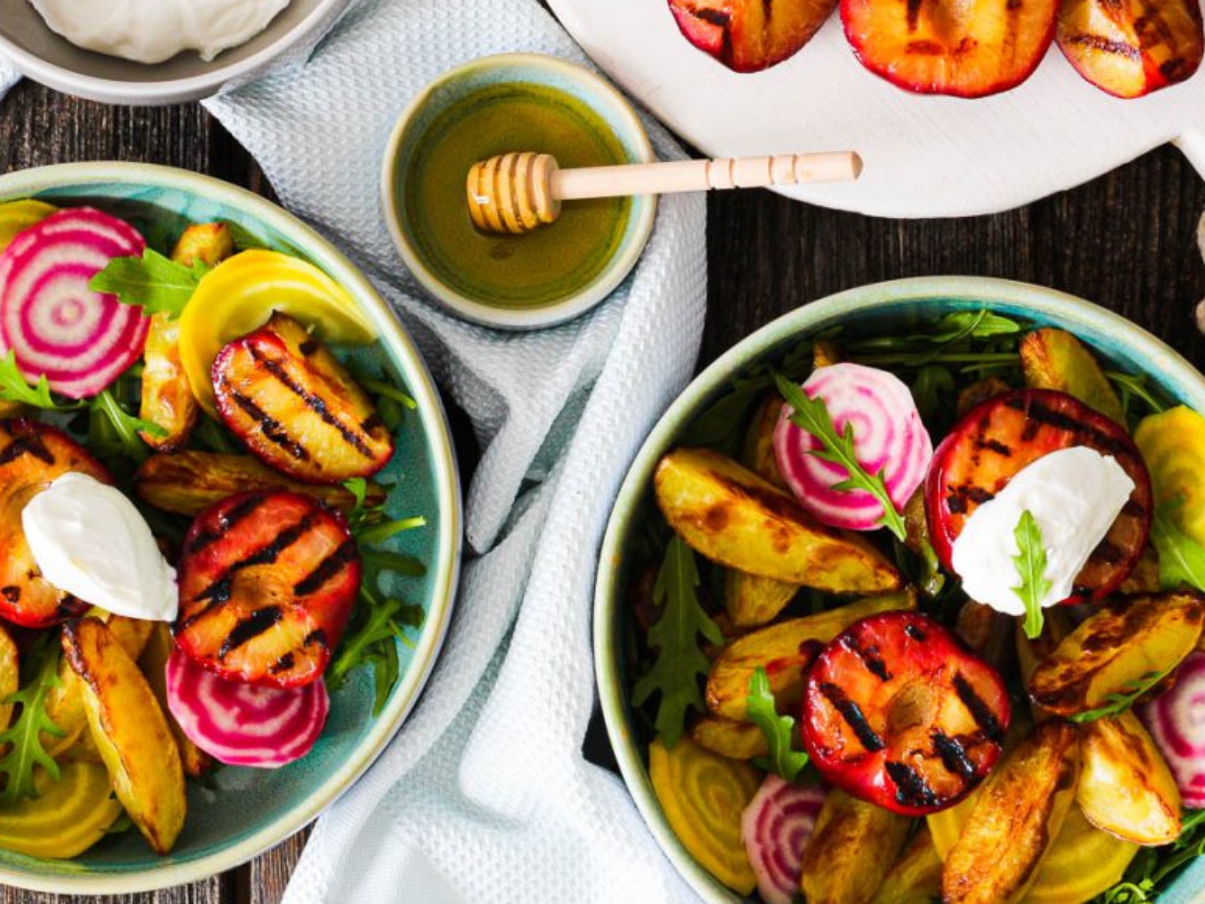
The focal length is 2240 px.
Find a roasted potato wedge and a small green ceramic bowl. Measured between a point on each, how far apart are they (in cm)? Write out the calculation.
Roasted potato wedge: pixel (763, 527), depth ≈ 62.0 cm
Small green ceramic bowl: pixel (469, 89), depth ≈ 66.5 cm
Difference in the image plane ≈ 15.4 cm
Depth difference = 66.5 − 62.0 = 4.5 cm
Total distance = √(difference in the image plane² + depth difference²) = √(15.4² + 4.5²) = 16.0 cm
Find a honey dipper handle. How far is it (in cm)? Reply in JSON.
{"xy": [706, 175], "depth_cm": 62.6}
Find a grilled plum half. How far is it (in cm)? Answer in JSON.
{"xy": [1020, 446], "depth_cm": 61.4}
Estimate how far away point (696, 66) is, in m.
0.661
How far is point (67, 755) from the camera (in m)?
0.639
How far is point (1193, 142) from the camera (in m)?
0.658
